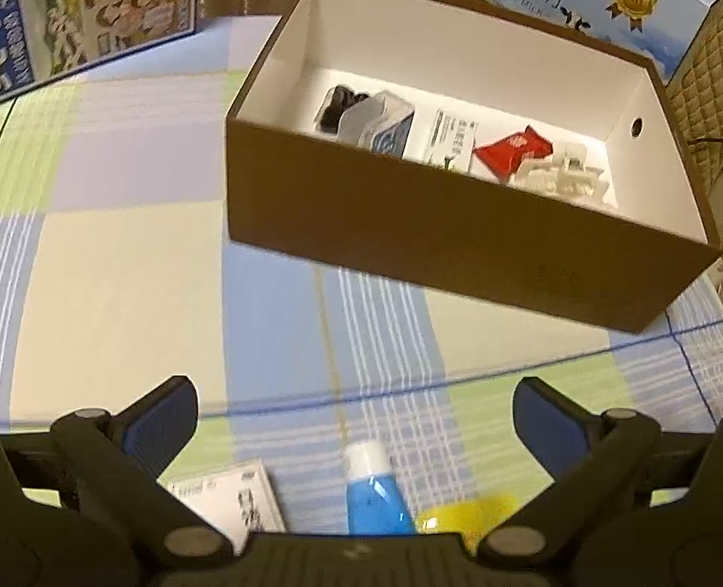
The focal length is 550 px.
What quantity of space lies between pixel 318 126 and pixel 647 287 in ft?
1.003

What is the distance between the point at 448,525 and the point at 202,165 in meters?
0.335

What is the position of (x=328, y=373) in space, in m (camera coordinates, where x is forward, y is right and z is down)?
(0.362, -0.022, 0.053)

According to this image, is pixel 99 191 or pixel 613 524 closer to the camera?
pixel 613 524

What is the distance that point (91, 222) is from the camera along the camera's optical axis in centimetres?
38.9

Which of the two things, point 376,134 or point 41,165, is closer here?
point 376,134

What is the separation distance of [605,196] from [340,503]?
0.382m

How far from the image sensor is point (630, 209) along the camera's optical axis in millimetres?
469

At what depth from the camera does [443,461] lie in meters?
0.342

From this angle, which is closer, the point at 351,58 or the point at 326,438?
the point at 326,438

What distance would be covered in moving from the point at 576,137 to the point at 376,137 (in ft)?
0.945

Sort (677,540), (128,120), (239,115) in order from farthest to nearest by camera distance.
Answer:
(128,120)
(239,115)
(677,540)

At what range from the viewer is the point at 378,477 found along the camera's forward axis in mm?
305

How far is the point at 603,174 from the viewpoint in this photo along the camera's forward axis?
523mm

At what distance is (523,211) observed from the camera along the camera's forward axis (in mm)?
325

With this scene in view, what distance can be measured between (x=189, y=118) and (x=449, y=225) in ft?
0.888

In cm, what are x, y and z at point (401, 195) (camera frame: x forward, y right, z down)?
(33.3, 2.5, -6.0)

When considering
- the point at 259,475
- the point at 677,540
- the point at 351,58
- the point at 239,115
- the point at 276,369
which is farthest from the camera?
the point at 351,58

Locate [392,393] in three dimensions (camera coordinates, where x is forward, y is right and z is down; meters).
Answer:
(0.362, 0.021, 0.067)

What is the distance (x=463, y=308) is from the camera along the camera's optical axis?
1.340 feet

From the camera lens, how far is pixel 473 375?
0.380m

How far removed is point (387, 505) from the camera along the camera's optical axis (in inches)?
11.71

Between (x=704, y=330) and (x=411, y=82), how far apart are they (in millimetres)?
381
